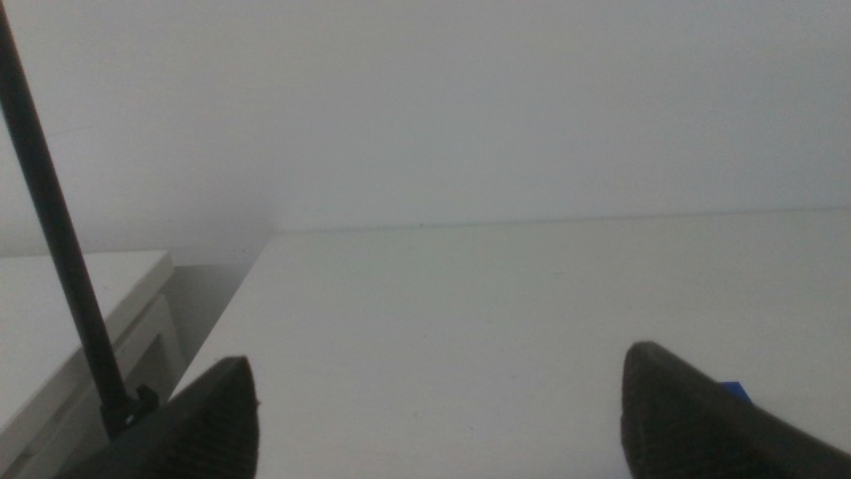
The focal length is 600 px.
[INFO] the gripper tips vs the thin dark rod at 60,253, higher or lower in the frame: lower
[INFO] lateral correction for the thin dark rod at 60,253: 262 mm to the left
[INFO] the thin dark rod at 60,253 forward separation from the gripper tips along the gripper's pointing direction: 298 mm
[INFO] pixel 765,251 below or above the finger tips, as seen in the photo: above
